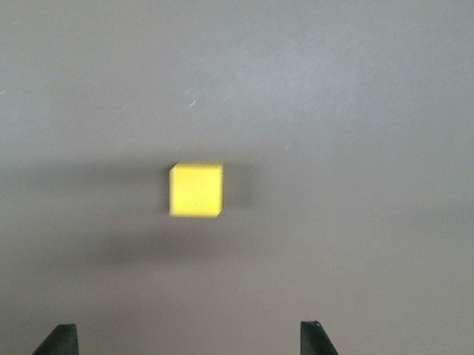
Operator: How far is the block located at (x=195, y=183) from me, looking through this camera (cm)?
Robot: It's 37.5 centimeters away.
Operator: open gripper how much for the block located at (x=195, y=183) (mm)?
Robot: 51 millimeters
